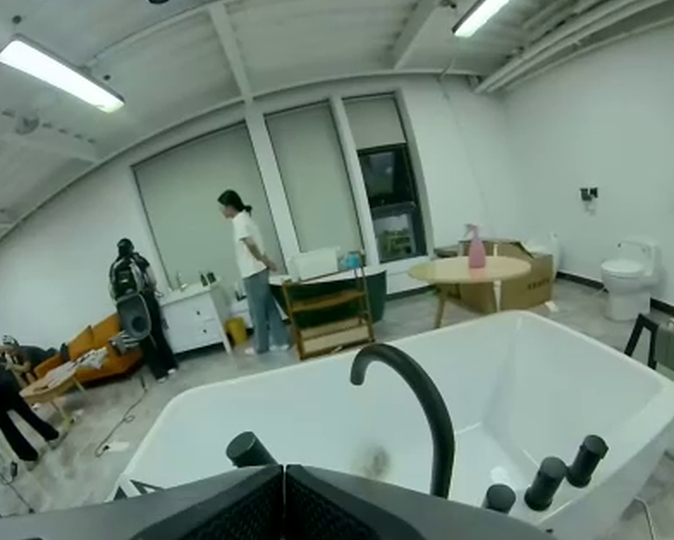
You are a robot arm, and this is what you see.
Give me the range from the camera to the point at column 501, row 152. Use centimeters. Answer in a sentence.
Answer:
The camera sees the point at column 501, row 152 at a depth of 331.5 cm.
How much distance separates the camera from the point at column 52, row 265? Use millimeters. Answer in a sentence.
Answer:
From the viewpoint of this photo, the point at column 52, row 265 is 2447 mm away.
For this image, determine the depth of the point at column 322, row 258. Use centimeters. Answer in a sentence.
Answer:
Looking through the camera, the point at column 322, row 258 is about 213.7 cm away.
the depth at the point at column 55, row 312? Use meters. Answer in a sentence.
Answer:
The point at column 55, row 312 is at a depth of 2.479 m.
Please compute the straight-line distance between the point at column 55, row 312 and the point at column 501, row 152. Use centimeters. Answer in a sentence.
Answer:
The point at column 501, row 152 lies at a distance from the point at column 55, row 312 of about 658.5 cm.
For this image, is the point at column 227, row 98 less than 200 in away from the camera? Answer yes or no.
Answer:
Yes.
